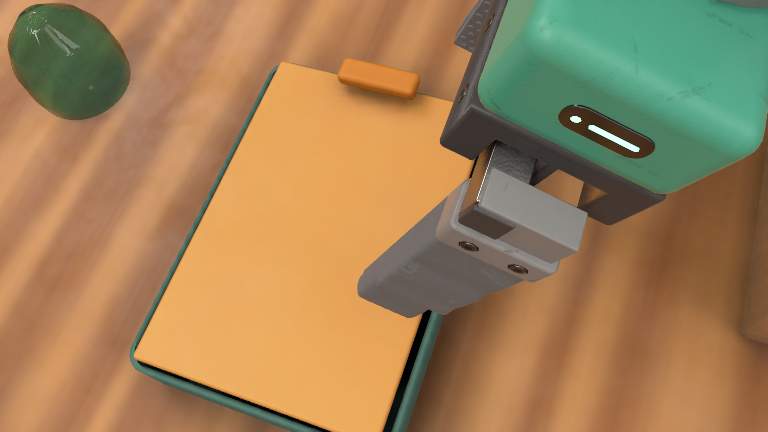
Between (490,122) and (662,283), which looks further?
(662,283)

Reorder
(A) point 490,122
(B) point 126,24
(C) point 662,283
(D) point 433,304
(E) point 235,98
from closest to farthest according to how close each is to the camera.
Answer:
(A) point 490,122 < (D) point 433,304 < (C) point 662,283 < (E) point 235,98 < (B) point 126,24

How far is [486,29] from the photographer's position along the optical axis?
0.511 feet

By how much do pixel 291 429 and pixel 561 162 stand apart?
0.674ft

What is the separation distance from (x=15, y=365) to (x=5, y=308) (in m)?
0.034

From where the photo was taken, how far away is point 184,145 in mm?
396

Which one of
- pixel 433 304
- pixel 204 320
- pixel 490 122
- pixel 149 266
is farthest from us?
pixel 149 266

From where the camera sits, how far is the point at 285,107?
1.153 feet

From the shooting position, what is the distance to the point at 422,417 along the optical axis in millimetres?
316

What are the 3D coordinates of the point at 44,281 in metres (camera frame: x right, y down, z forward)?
(-0.185, 0.036, 0.366)

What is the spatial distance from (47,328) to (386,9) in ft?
0.889

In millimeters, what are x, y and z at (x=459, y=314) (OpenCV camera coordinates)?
(38, 49, 336)

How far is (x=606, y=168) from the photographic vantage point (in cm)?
13.7

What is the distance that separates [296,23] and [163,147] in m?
0.115

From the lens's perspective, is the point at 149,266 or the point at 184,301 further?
the point at 149,266

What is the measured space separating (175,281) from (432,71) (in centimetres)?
19.3

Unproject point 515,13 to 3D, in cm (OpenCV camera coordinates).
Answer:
(2.5, -3.9, 12.8)

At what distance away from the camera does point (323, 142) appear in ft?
1.115

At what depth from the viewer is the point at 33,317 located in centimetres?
35.7

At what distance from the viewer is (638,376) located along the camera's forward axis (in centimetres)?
31.5

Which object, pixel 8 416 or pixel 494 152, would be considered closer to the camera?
pixel 494 152

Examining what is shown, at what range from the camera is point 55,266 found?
0.369m

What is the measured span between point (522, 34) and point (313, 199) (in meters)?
0.220
